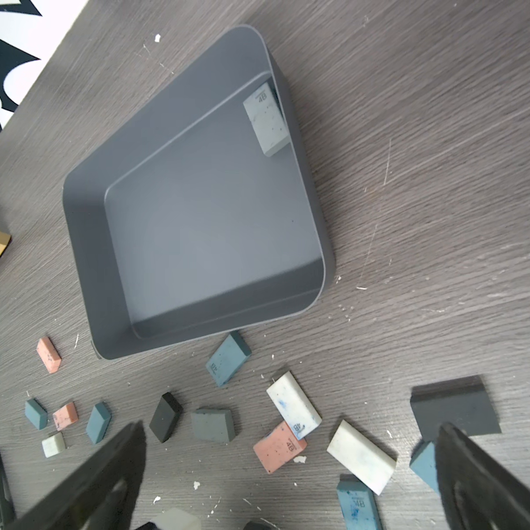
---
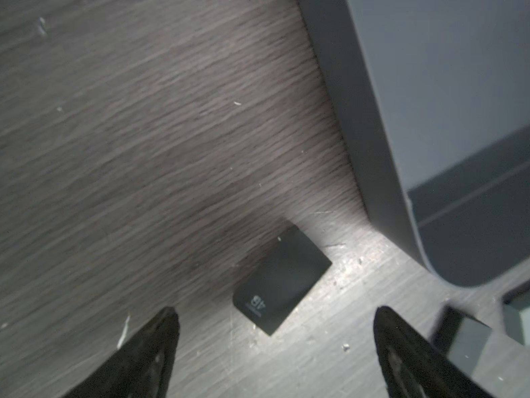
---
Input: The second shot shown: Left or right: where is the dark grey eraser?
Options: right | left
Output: right
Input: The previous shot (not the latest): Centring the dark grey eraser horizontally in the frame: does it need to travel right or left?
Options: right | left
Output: left
